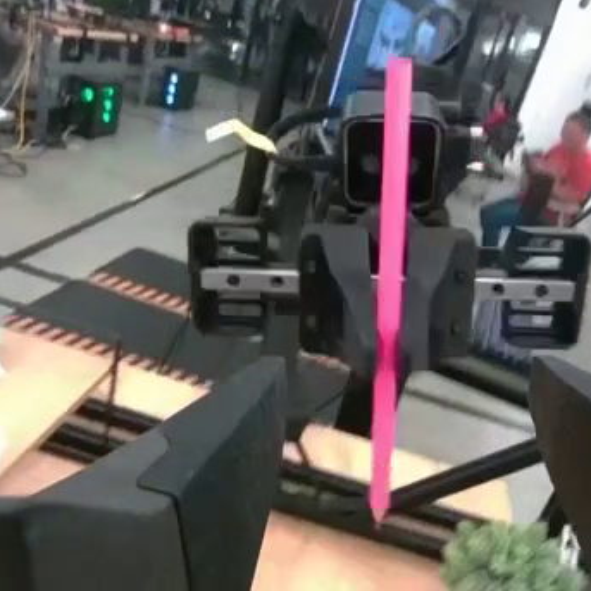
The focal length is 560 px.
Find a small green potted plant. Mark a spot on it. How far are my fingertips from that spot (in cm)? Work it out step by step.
Where the fingertips would meet: at (412, 383), depth ≈ 11.0 cm
Small green potted plant: at (503, 557), depth ≈ 52.2 cm
Forward = object depth − fingertip depth = 52.2 − 11.0 = 41.2 cm
Right of the fingertips ≈ 12.4 cm
Down from the fingertips ≈ 23.6 cm
Total distance = √(forward² + right² + down²) = √(41.2² + 12.4² + 23.6²) = 49.1 cm
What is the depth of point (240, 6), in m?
5.07
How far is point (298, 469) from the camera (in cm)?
70.4
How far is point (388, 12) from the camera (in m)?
0.97
